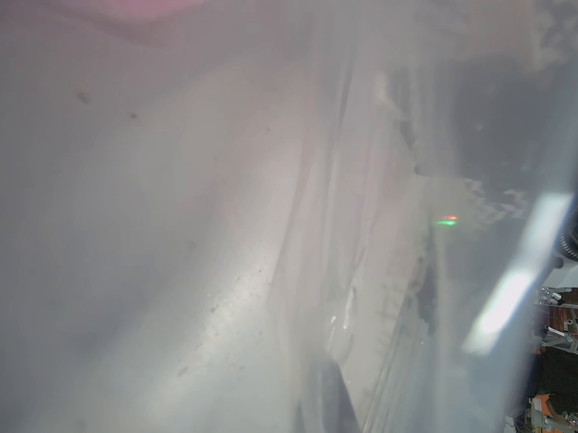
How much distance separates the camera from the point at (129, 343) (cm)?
11.9 cm.

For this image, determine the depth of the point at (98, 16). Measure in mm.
116 mm.

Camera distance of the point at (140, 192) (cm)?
12.3 cm.

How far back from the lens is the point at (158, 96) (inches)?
5.1 in.

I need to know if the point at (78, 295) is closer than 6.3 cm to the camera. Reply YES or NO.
NO.

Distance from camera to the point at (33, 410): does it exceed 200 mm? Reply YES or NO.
NO.

